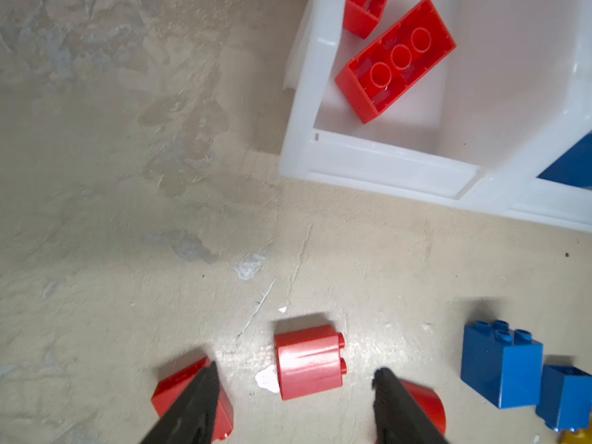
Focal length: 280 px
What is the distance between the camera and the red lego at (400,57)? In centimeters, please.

Approx. 16.4 centimeters

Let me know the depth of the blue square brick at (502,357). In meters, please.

Approx. 0.179 meters

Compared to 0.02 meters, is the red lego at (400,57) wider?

Yes

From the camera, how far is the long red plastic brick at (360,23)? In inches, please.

Approx. 6.4 inches

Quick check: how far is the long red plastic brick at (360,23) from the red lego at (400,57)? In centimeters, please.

Approx. 2.9 centimeters

